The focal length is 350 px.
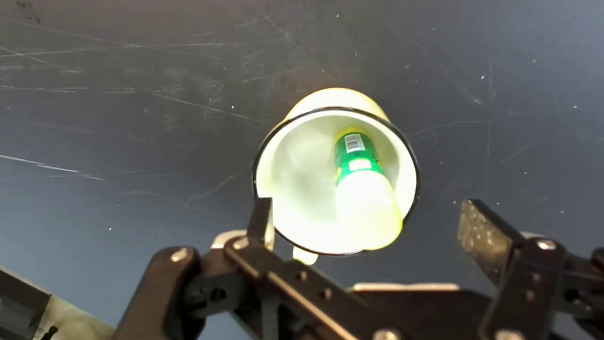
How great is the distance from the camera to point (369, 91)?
0.259 metres

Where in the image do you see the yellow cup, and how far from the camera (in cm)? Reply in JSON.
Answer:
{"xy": [337, 97], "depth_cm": 23.6}

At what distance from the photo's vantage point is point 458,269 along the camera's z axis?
1.039 ft

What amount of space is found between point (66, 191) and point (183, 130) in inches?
5.48

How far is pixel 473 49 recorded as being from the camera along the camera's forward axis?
240mm

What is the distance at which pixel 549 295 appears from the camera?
0.086 metres

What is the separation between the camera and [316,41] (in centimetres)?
24.9

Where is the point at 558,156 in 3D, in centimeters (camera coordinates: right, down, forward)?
(19.4, -1.2, 26.4)

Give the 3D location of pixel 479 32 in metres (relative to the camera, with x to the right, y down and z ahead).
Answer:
(0.119, -0.095, 0.235)

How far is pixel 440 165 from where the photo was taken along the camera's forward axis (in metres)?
0.277

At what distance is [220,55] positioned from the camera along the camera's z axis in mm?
260

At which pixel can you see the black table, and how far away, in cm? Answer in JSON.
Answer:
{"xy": [118, 141], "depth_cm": 29.9}

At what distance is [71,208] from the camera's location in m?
0.334

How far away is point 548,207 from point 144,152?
341 millimetres

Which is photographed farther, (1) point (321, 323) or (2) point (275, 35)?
(2) point (275, 35)

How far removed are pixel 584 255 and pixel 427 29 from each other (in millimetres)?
237

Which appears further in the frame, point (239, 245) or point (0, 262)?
point (0, 262)

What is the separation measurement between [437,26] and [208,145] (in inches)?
7.71

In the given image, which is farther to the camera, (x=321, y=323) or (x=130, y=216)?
(x=130, y=216)
